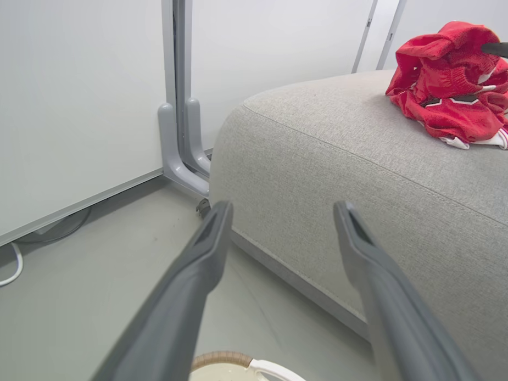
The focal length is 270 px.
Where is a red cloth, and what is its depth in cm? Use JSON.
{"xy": [439, 91], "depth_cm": 36.7}
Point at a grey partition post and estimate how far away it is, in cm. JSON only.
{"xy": [180, 136], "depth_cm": 70.3}
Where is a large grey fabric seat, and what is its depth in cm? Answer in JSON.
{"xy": [475, 213], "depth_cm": 28.3}
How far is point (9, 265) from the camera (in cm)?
47.8
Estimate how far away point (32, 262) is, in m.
0.49
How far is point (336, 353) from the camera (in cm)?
47.0
